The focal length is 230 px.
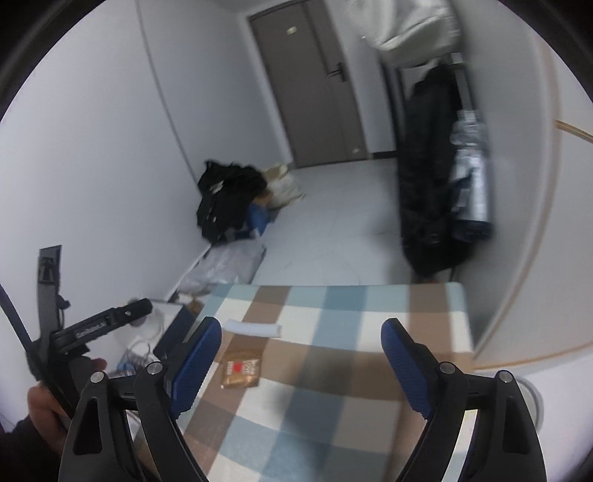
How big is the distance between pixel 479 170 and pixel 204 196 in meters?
1.323

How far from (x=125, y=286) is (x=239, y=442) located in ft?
3.258

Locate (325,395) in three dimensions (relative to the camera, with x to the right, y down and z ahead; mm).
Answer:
(27, 163, 233)

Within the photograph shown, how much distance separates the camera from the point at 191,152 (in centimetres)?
120.7

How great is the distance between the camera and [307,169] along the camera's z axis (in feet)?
7.897

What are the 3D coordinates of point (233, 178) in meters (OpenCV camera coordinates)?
(-0.397, -0.446, 1.214)

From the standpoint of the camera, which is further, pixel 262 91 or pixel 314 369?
pixel 262 91

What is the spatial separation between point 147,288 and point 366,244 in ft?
3.743

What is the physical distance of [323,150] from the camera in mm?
2338

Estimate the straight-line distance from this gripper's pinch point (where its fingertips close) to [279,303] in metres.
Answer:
0.246

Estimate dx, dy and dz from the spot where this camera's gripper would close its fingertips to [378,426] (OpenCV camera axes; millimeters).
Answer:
(81, 145, 54)

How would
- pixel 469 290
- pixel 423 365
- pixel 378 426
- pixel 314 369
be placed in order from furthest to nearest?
pixel 469 290 > pixel 314 369 > pixel 378 426 > pixel 423 365

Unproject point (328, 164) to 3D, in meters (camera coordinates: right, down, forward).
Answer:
(0.285, -1.024, 2.380)

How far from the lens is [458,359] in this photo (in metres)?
0.206

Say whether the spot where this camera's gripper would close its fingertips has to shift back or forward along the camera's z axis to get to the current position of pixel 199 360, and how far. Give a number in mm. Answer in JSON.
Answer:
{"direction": "back", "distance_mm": 49}

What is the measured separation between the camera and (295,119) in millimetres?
2170

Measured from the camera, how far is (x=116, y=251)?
2.611 feet

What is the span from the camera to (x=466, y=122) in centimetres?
25.5

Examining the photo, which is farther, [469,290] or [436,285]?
[469,290]

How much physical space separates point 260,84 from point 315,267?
83.62 inches

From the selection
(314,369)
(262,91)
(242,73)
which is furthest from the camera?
(262,91)

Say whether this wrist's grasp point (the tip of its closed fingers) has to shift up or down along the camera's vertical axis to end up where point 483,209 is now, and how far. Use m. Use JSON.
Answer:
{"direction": "up", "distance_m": 0.112}

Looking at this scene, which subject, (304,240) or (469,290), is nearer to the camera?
(469,290)

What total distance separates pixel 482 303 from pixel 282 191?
145.6cm

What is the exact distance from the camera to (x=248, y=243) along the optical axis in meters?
1.236

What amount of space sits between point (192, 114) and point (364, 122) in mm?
1655

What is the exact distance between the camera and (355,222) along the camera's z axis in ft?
4.268
